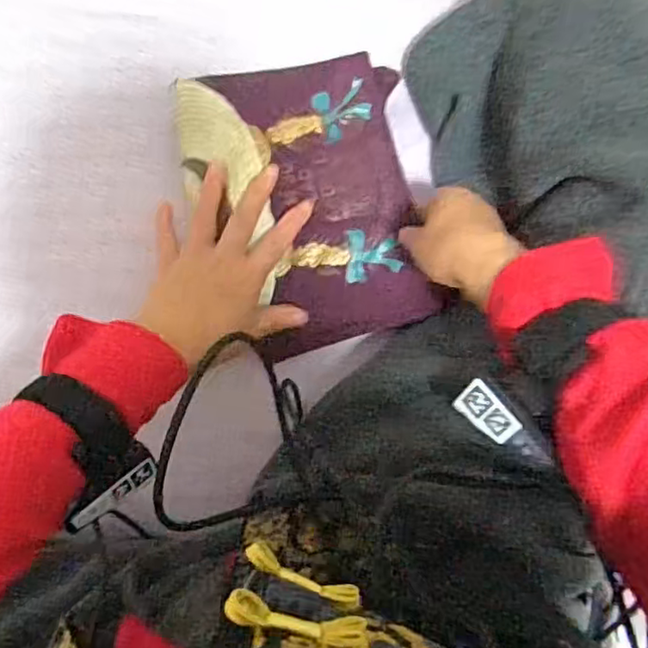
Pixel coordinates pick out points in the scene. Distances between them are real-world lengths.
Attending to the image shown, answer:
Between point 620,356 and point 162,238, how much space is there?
31.8 cm

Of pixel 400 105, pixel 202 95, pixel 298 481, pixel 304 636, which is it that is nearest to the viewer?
pixel 304 636

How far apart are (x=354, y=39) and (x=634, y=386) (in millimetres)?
384

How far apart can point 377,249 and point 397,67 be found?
165 mm

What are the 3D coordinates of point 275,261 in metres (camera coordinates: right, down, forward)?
(-0.036, -0.046, 0.467)

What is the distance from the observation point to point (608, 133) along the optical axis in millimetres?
402

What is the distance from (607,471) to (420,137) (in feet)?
1.051

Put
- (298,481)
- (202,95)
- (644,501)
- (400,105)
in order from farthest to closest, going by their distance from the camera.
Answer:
1. (400,105)
2. (202,95)
3. (298,481)
4. (644,501)

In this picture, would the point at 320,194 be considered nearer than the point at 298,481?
No

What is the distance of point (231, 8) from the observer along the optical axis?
1.769ft

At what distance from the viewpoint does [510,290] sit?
14.21 inches

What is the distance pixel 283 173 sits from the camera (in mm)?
479

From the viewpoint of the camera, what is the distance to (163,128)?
0.515 m

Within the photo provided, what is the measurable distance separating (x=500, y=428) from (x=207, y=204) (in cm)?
26.1

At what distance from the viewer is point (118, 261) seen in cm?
49.9

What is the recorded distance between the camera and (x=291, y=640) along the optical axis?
180mm

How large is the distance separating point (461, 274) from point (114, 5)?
1.217 feet

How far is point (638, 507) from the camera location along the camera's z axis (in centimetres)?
29.5

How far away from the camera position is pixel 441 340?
0.465m

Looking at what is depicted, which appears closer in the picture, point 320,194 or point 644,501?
point 644,501

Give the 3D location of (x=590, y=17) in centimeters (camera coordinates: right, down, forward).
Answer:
(17.9, -20.7, 44.4)

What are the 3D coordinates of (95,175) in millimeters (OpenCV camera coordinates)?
(-187, -121, 506)

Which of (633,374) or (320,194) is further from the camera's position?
(320,194)
